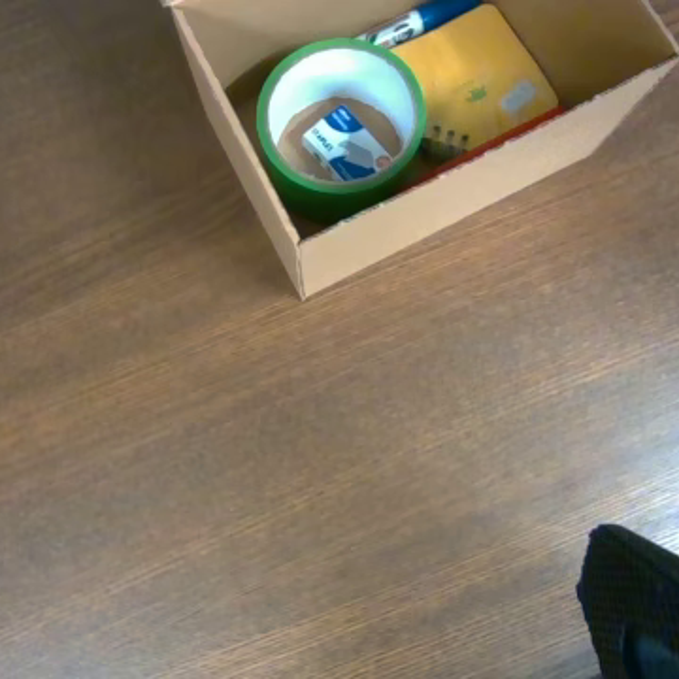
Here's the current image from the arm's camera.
Operator: Are you pointing at the green tape roll closely enough that the miss is under 4 centimetres? (yes/no)
Robot: no
Operator: From the tips of the fingers, how far forward along the approach axis is the green tape roll, in cm? Roughly is fine. Spell it out.
Robot: thirty-one centimetres
